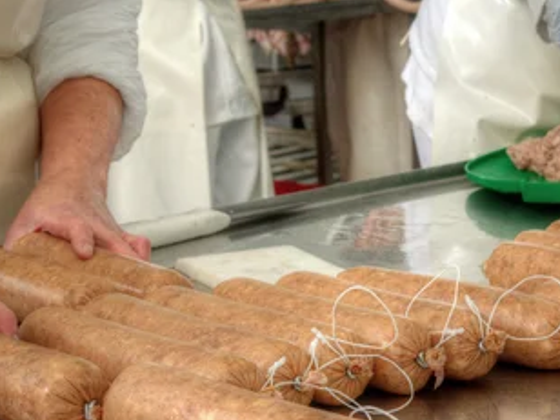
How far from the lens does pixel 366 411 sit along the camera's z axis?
5.84ft

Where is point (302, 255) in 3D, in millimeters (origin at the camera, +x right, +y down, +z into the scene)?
(42, 83, 2427)

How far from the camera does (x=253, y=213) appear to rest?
9.34 ft

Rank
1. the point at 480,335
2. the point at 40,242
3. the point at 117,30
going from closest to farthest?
1. the point at 480,335
2. the point at 40,242
3. the point at 117,30

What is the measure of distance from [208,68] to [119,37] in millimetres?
2233

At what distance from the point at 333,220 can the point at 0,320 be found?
3.51 ft

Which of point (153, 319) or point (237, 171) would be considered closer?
point (153, 319)

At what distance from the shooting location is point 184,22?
4.90 metres

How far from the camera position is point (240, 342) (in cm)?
177

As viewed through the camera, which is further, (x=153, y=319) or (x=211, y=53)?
(x=211, y=53)

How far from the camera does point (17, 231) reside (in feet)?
7.68

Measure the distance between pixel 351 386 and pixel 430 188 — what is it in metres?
1.36

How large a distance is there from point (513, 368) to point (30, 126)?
3.53ft

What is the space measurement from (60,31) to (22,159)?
0.28 metres

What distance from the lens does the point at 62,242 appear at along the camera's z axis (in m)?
2.27

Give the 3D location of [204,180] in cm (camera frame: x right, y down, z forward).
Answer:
(-28, -11, 488)

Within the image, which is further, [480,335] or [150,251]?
[150,251]

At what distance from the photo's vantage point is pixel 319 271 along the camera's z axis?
2.33 metres

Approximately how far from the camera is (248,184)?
5085 millimetres

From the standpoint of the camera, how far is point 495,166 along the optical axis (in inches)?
120

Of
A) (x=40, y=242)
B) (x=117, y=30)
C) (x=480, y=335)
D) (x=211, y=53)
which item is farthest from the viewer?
(x=211, y=53)

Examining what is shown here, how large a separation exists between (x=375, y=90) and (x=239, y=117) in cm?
195

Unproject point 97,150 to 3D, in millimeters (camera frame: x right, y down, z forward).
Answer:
(-346, -114, 2538)
